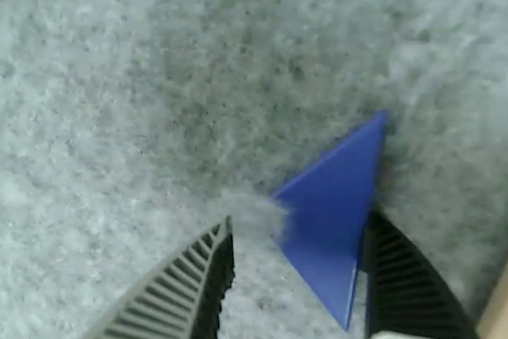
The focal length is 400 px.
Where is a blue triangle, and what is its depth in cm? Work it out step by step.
Location: (329, 197)
Edges: (281, 204), (365, 220)
Span in pixels = sqrt((365 - 281)^2 + (220 - 204)^2) = 86 px
Physical span: about 2.5 cm
Depth = focal length * physical span / span in pixels = 400 * 2.5 / 86 = 11.6 cm
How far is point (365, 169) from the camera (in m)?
0.11
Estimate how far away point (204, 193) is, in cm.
12.9
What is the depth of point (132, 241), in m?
0.14
